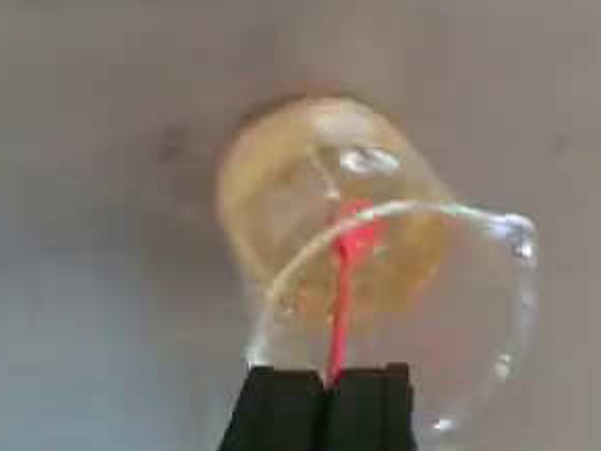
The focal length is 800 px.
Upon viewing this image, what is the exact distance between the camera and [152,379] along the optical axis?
0.317m

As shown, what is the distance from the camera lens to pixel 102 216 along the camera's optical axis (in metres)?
0.281

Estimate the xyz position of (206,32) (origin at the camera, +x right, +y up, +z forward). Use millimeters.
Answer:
(-30, 62, 257)

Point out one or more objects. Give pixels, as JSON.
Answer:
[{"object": "measuring cup", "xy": [367, 251]}]

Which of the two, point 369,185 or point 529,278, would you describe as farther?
point 529,278

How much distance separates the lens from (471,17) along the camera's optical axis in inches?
10.72

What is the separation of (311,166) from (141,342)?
0.117 meters

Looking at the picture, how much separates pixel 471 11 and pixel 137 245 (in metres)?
0.143

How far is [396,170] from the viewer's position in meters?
0.223

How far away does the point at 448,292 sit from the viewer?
25.2cm

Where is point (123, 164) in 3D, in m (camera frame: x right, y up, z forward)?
(-0.058, 0.021, 0.273)

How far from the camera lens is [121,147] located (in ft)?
0.887

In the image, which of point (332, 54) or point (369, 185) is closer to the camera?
point (369, 185)

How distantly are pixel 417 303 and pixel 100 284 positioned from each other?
4.43 inches

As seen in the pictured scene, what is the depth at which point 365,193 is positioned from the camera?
216 mm

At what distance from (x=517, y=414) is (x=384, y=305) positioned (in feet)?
0.466

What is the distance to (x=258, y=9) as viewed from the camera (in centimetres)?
25.7

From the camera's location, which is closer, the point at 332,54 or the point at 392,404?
the point at 392,404
